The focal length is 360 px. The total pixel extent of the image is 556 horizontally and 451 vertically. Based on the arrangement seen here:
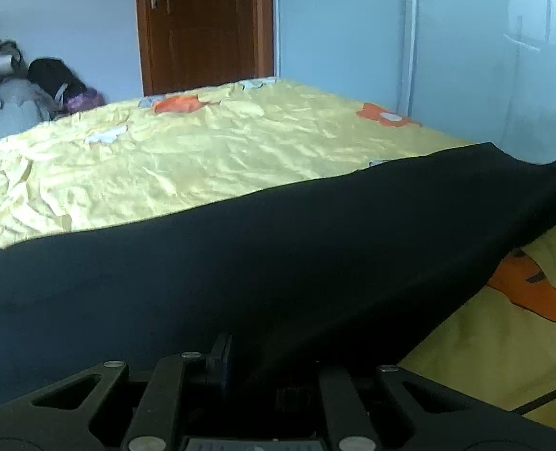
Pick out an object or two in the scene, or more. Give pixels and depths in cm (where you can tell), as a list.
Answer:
- door (206, 8): 198.5 cm
- pants (238, 267)
- yellow bed (181, 161): 34.8 cm

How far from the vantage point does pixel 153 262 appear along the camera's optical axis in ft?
0.64

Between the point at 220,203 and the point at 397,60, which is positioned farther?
the point at 397,60

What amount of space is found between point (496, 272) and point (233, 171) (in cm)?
23.7

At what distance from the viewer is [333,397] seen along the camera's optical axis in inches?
2.94

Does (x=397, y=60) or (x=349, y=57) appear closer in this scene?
(x=397, y=60)

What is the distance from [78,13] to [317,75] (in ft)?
5.33

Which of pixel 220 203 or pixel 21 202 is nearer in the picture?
pixel 220 203

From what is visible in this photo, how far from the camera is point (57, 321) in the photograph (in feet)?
0.52

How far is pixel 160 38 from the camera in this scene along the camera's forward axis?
1.94 metres

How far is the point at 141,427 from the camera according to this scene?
59 millimetres

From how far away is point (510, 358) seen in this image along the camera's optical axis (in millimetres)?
150

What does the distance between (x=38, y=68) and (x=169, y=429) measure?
228.1 centimetres

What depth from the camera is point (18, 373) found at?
0.13 m

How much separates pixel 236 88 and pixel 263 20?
0.88 m

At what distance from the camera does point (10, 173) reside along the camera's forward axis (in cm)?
35.7

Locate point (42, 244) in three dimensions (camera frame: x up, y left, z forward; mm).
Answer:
(-9, 159, 206)

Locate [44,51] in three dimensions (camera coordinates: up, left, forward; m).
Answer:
(1.109, 1.379, 1.646)
